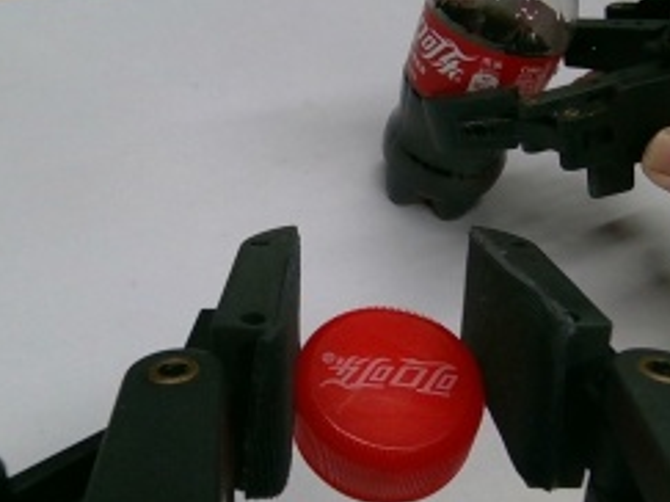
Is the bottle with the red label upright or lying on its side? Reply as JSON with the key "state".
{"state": "upright"}
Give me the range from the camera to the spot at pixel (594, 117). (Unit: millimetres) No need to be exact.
207 mm.
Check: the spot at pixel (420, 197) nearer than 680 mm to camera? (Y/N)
Y.
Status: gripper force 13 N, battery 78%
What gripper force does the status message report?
13 N
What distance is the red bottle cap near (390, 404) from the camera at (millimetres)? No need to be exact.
88 mm.
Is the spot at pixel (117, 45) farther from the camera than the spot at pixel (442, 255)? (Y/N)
Y.
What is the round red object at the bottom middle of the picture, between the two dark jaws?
It is a red plastic bottle cap with white lettering on top.
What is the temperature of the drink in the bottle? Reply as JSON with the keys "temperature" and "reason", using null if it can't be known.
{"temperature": null, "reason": "A photo can't show how warm or cold the drink is."}
